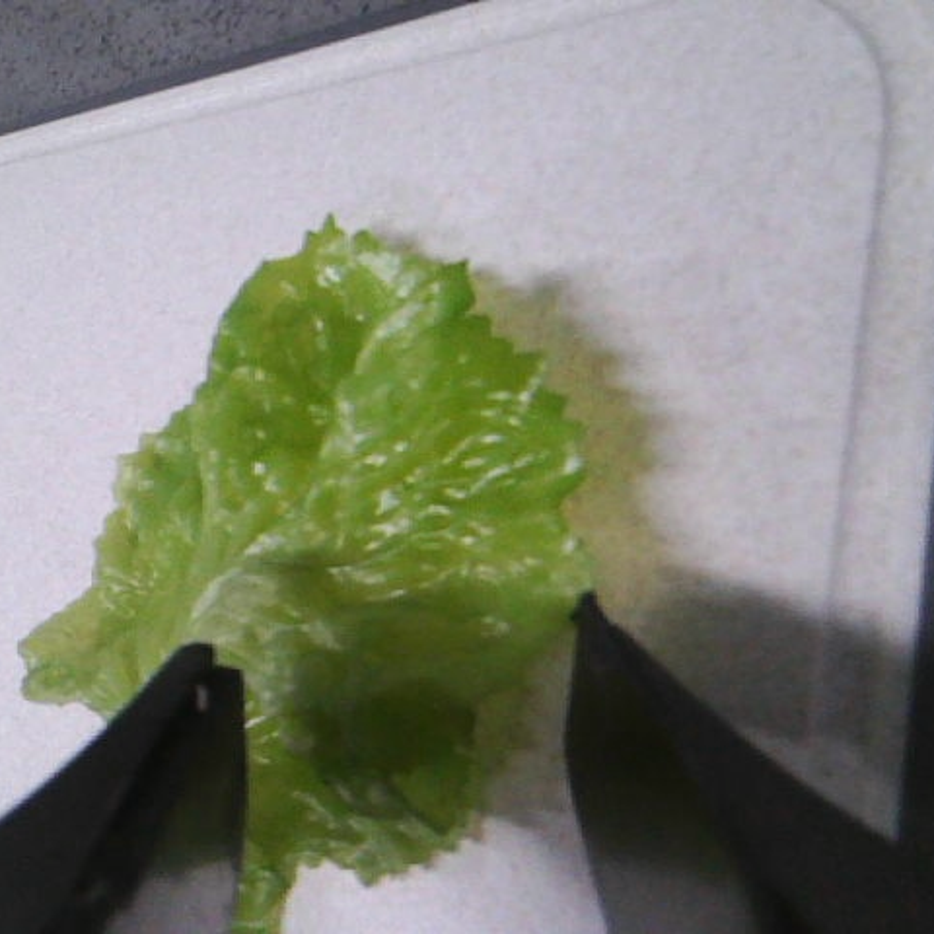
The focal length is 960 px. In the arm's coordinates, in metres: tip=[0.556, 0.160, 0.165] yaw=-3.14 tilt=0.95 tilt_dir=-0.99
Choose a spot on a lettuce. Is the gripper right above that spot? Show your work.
Lettuce: pixel (351, 526)
Going straight down, the gripper lands at: (432, 711)
Offset right in the image ≈ -0.010 m
Offset up in the image ≈ 0.026 m
Image right, in the arm's axes = (cos(yaw), sin(yaw)) = (cos(-3.14), sin(-3.14)) = (-1.000, -0.002)
Image up, in the arm's axes = (-sin(yaw), cos(yaw)) = (0.002, -1.000)
Move = offset right · image right + offset up · image up = -0.010 · (-1.000, -0.002) + 0.026 · (0.002, -1.000) = (0.010, -0.026) m
Target = tip + move = (0.556, 0.160) + (0.010, -0.026) = (0.566, 0.134) m
Length of the move = √(0.010² + (-0.026)²) = 0.028 m
Lined up (within 0.02 m)? 0.028 ≥ 0.02, so no
